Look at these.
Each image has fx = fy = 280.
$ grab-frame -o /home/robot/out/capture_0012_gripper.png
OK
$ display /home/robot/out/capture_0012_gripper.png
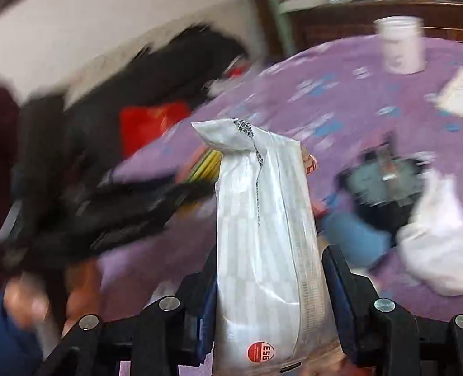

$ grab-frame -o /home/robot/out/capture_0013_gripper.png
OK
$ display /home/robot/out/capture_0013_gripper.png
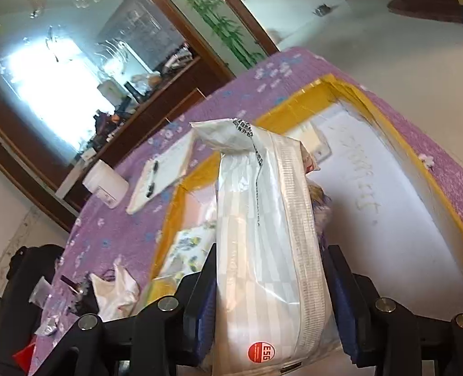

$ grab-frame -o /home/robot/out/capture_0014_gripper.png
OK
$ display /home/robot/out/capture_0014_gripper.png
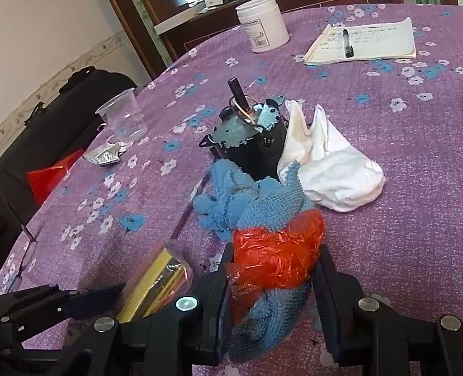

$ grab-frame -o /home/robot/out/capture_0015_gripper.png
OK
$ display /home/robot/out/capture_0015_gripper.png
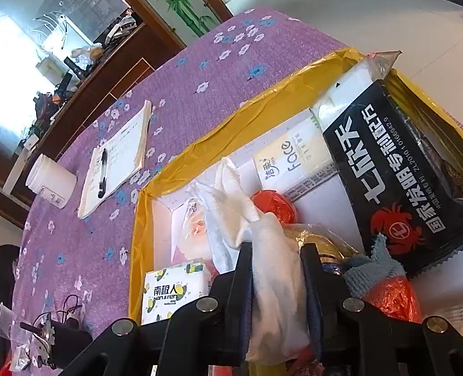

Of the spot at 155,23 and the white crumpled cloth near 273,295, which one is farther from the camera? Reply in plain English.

The spot at 155,23 is further away.

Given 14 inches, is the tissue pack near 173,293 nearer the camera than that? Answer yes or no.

Yes

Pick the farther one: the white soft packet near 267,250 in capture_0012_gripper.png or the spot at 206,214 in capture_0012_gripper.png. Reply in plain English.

I think the spot at 206,214 in capture_0012_gripper.png.

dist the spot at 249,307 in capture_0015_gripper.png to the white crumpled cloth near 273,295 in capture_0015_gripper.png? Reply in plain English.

Just about 0.5 inches.

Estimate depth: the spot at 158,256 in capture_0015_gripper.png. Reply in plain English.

Close to 9.2 inches.

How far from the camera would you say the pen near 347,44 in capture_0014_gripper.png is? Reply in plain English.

Depth: 14.7 inches.

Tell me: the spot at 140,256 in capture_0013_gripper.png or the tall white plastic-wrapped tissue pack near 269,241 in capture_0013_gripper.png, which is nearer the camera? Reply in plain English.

Closer: the tall white plastic-wrapped tissue pack near 269,241 in capture_0013_gripper.png

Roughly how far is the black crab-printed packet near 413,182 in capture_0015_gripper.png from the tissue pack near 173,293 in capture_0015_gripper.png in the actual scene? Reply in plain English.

About 5.4 inches, straight-line.

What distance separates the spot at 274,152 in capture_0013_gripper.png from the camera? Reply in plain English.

It's about 4.0 inches away.

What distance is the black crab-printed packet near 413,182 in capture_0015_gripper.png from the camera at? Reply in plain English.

Close to 4.0 inches.

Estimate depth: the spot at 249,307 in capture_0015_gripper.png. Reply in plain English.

I'd say 3.2 inches.

